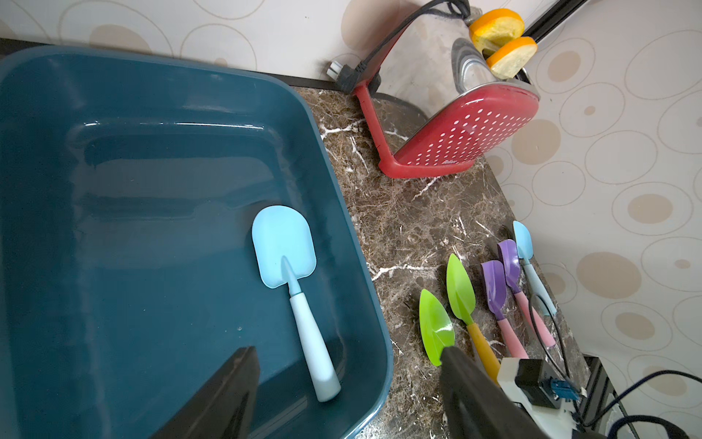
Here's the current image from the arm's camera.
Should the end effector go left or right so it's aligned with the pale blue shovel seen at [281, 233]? left
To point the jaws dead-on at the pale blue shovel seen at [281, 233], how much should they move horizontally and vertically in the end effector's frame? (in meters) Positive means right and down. (-0.078, 0.056)
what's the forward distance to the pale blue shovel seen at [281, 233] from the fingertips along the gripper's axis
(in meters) 0.188
